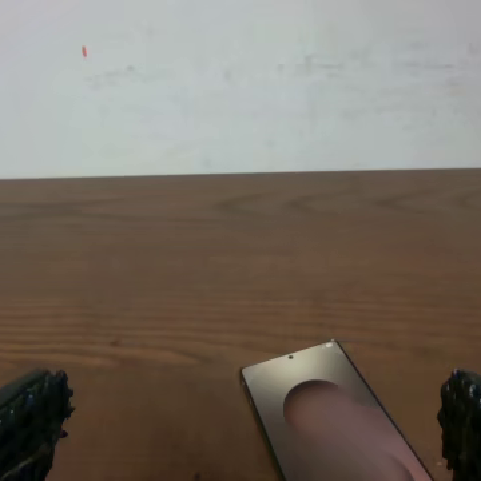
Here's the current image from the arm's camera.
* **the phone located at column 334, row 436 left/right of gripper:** Right.
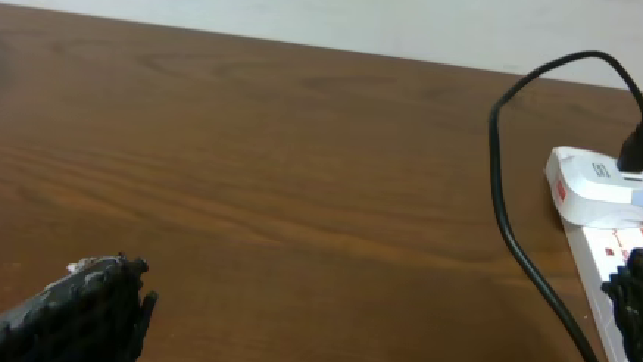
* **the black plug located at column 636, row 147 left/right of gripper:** Right.
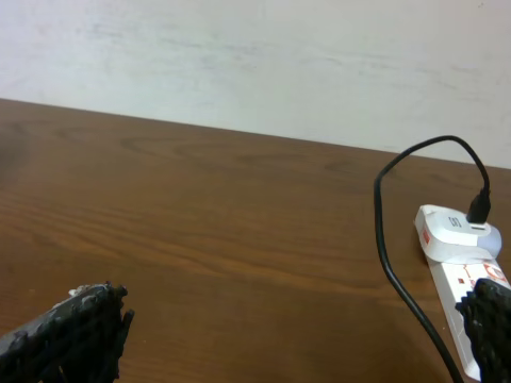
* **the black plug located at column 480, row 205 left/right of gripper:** Right.
